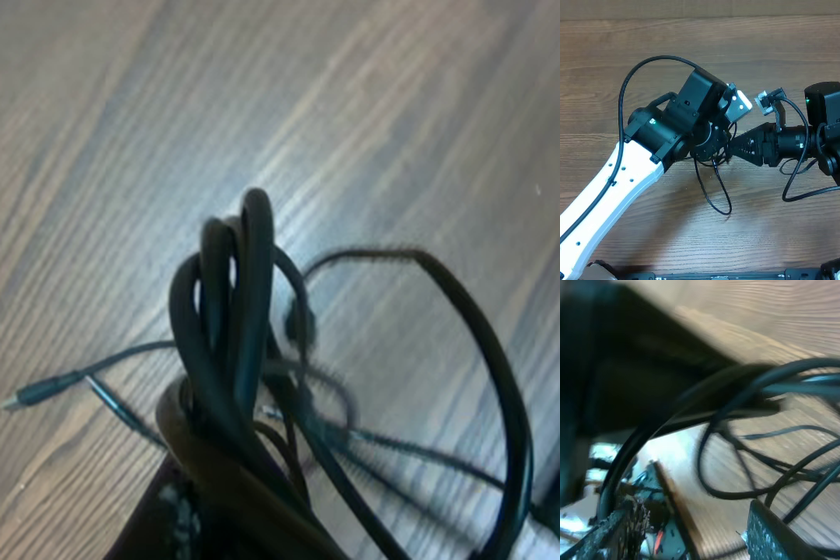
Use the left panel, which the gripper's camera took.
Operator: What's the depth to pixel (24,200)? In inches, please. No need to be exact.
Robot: ~13 in
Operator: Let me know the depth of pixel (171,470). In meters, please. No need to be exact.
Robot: ~0.08 m
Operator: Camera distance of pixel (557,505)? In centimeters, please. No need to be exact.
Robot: ~30 cm
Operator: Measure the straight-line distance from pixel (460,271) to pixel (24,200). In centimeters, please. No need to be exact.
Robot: ~27 cm
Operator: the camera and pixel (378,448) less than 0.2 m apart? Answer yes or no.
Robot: no
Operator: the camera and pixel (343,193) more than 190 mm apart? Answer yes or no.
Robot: yes
